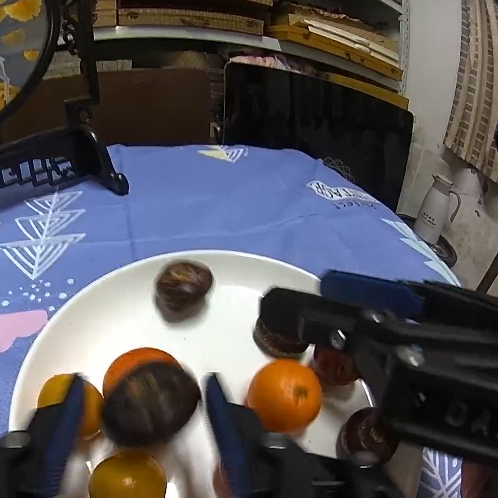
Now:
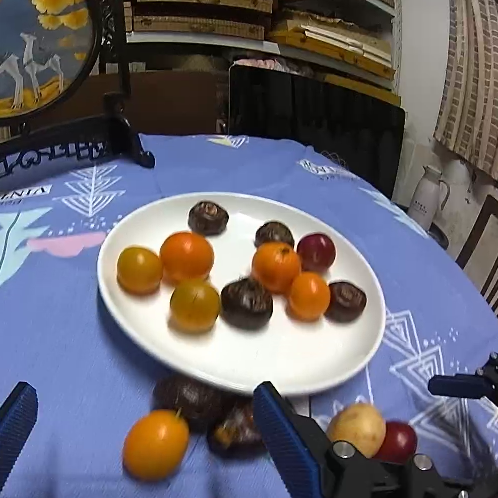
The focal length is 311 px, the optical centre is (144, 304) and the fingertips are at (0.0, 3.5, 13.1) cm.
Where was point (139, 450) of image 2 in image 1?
out of view
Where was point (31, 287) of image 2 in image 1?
out of view
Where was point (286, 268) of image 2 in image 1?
[300, 417]
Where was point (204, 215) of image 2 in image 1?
[180, 286]
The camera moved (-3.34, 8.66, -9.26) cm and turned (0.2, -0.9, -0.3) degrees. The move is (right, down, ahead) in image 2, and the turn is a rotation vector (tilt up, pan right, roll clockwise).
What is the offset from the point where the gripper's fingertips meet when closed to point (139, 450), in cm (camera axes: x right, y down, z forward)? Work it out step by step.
In image 1: out of view, so can't triangulate
Depth by eye ≈ 14.7 cm
Right of the camera ≈ -0.3 cm
Down from the camera ≈ 7.5 cm
From the fingertips = (right, down, depth) - fingertips = (-0.3, 7.5, 14.7) - (0.0, 3.5, 13.1) = (-0.3, 4.0, 1.6) cm
If I closed now, would that point be between the fingertips? no
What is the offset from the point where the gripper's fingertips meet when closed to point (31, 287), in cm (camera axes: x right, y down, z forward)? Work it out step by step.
In image 1: out of view, so can't triangulate
Depth by eye ≈ 28.3 cm
Right of the camera ≈ -10.8 cm
Down from the camera ≈ -1.6 cm
From the fingertips = (right, down, depth) - fingertips = (-10.8, -1.6, 28.3) - (0.0, 3.5, 13.1) = (-10.8, -5.1, 15.2) cm
If I closed now, would that point be between the fingertips? no
